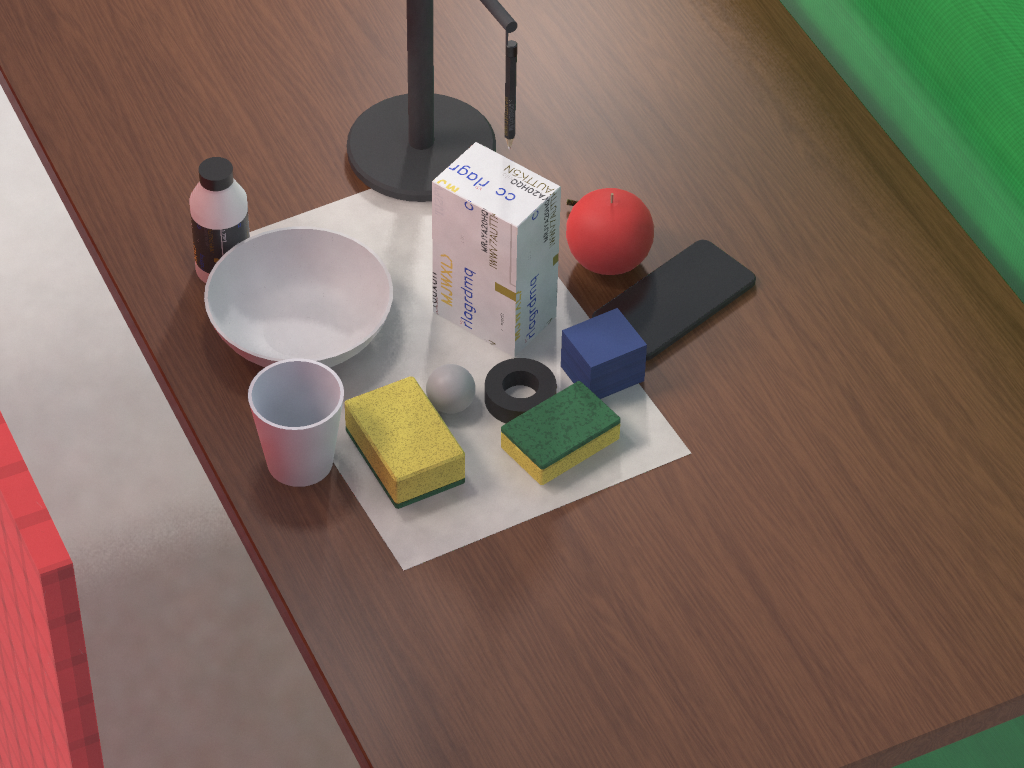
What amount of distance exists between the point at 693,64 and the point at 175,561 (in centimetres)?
109.9

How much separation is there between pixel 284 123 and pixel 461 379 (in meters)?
0.40

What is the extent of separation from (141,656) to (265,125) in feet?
3.12

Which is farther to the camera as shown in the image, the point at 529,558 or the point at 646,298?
the point at 646,298

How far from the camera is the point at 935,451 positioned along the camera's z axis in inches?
100.65

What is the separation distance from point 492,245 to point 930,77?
51.0 centimetres

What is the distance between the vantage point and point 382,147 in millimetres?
2778

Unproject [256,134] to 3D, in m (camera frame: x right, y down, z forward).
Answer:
(-0.241, -0.235, 2.809)

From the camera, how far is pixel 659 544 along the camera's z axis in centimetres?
248.3

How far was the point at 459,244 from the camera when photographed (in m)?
2.57

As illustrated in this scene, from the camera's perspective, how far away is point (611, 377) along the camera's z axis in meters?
2.58

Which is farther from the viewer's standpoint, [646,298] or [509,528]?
[646,298]

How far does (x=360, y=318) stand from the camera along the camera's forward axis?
263.5 centimetres

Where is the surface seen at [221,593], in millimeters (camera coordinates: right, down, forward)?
(-352, 254, 3616)

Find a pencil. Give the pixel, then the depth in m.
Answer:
(510, 91), 2.541 m

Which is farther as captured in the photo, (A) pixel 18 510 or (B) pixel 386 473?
(B) pixel 386 473

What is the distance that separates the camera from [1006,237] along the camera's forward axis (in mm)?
2754

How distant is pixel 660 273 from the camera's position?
2682 mm
